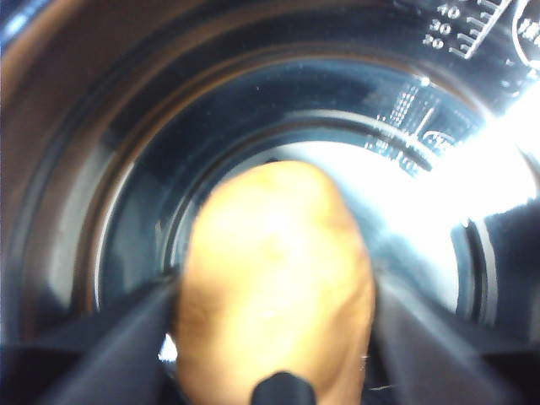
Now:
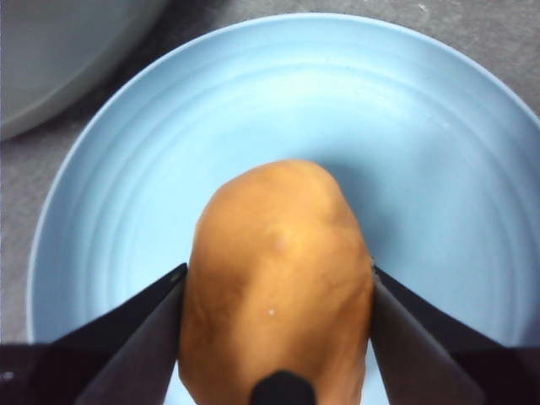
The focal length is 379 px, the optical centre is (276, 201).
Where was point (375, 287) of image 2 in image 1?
on the gripper
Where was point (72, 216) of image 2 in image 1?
out of view
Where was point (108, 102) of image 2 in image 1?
out of view
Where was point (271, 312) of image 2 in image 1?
moved
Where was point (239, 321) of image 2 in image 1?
moved
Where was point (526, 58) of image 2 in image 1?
out of view
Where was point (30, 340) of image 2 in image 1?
out of view
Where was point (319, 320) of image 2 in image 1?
moved
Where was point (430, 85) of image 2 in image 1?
out of view
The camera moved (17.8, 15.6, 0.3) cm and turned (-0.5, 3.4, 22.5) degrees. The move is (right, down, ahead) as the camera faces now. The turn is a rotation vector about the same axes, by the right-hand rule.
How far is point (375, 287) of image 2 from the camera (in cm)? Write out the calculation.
Match in image 1: it moves with the camera, so can't triangulate
Estimated depth ≈ 11.5 cm
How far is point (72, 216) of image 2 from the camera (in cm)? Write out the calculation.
Match in image 1: out of view, so can't triangulate
Estimated depth ≈ 15.7 cm
